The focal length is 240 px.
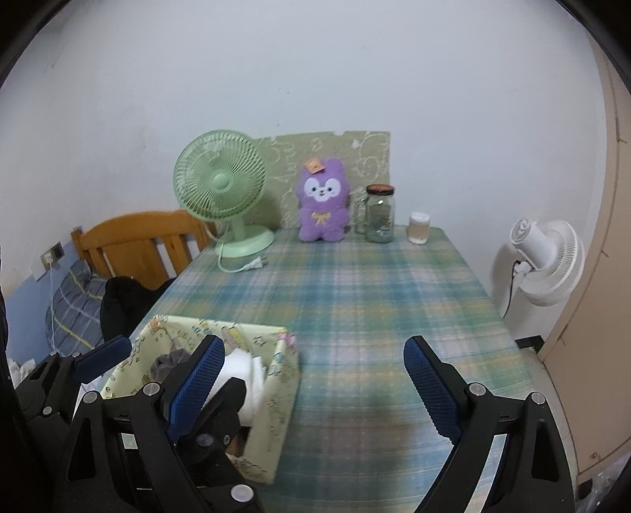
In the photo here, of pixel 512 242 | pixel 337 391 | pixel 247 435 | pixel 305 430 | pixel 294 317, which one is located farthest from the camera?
pixel 512 242

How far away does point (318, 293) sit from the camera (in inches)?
17.98

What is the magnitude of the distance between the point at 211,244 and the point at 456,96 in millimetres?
852

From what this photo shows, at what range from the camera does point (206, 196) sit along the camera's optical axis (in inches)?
18.65

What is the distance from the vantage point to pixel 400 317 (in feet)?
1.25

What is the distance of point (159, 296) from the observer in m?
0.86

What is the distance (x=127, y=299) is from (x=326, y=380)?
810 mm

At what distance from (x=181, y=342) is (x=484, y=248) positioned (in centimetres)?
89.0

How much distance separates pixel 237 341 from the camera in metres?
0.27

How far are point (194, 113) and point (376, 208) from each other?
0.60m

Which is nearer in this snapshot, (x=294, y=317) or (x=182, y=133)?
(x=294, y=317)

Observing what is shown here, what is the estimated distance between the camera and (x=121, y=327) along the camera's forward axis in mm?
632

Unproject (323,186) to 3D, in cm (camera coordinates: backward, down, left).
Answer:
(-58.8, -21.5, -2.7)

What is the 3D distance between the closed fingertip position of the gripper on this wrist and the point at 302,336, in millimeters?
250

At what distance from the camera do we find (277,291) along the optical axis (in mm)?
473

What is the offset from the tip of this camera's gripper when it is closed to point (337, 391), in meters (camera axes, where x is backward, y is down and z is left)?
(-0.153, 0.115, -0.029)

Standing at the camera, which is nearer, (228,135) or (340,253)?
(228,135)

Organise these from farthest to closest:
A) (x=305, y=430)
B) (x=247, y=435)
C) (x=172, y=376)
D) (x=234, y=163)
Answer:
1. (x=234, y=163)
2. (x=305, y=430)
3. (x=247, y=435)
4. (x=172, y=376)

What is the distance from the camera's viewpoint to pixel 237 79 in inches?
19.54

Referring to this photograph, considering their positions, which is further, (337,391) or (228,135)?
(228,135)

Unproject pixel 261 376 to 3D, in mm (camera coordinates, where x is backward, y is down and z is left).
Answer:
(-216, 100, 50)

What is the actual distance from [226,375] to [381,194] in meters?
0.50

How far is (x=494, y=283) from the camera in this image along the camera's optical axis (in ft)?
2.48

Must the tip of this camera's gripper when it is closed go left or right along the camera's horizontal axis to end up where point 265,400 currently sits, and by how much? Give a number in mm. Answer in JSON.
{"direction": "left", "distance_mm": 41}

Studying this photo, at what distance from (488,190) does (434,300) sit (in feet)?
1.58

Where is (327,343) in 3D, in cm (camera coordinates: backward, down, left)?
(-35.3, 10.6, -2.2)

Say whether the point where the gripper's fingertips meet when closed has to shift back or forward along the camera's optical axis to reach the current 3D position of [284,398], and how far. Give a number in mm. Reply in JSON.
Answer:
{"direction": "forward", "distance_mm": 93}
